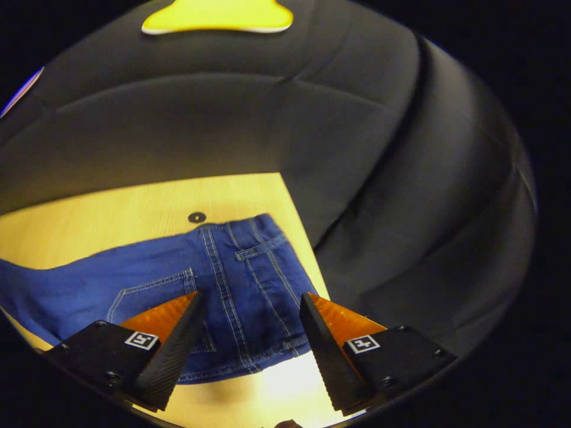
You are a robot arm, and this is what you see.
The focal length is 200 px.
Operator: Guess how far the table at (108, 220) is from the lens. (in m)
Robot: 0.23 meters
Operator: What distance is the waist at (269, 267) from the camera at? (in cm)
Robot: 21 centimeters
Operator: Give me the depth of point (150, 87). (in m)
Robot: 0.16 meters
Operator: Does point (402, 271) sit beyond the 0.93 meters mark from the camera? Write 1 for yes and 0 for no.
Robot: 0
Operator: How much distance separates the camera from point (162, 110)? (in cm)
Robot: 21 centimeters
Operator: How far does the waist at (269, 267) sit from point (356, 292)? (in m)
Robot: 0.53 meters
